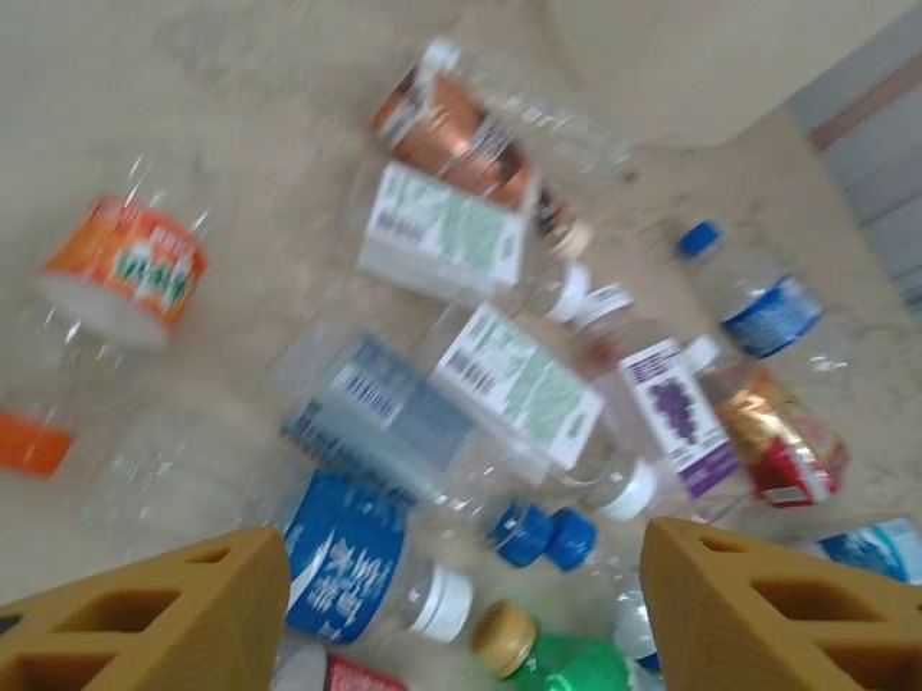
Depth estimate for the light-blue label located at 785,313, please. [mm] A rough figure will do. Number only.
418
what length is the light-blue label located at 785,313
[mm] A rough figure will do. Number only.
62
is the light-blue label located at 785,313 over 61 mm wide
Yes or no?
No.
